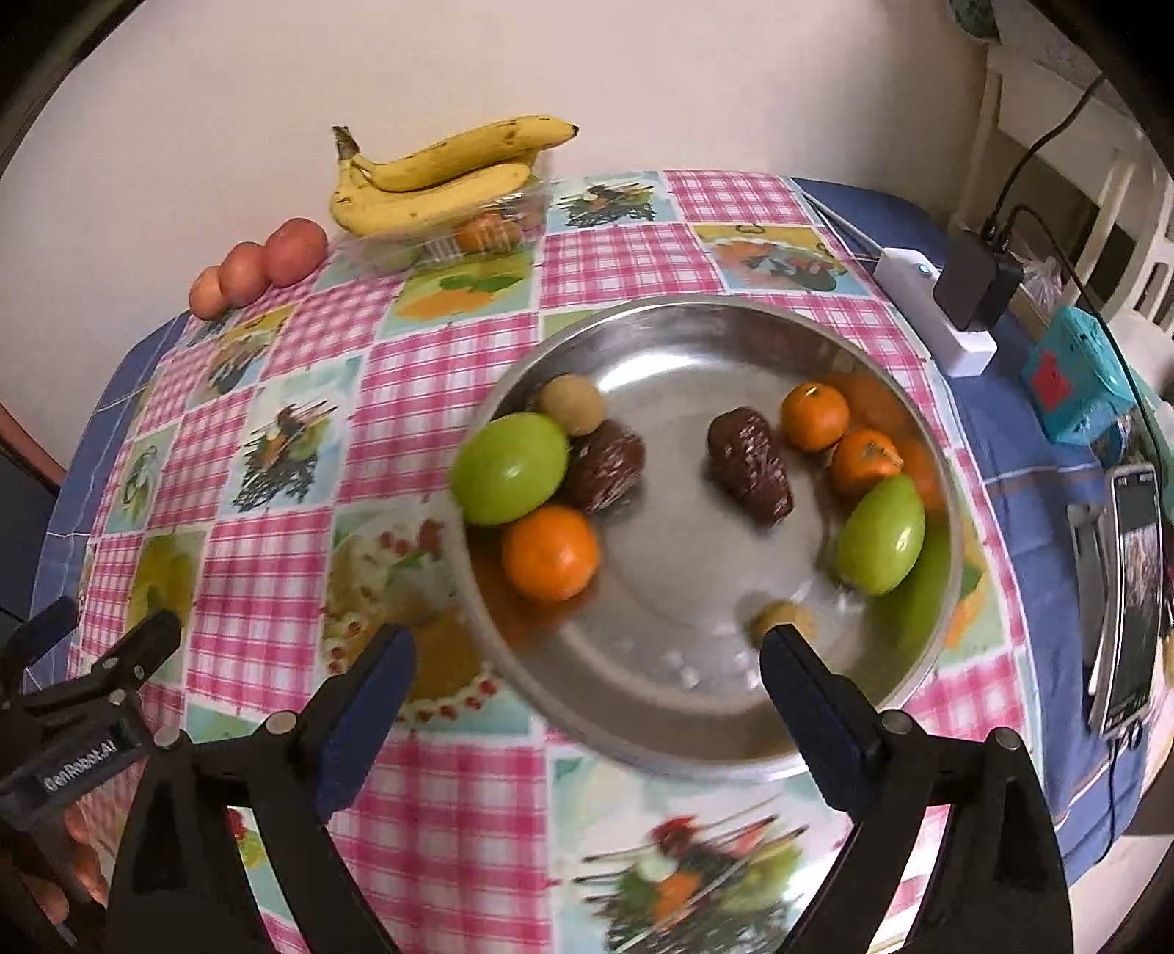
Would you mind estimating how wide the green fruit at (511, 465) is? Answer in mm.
Around 48 millimeters across.
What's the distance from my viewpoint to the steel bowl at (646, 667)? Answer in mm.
Close to 177 millimeters.
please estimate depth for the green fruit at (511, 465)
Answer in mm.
I'd say 163 millimeters.
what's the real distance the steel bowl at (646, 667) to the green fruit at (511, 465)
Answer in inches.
3.9 inches
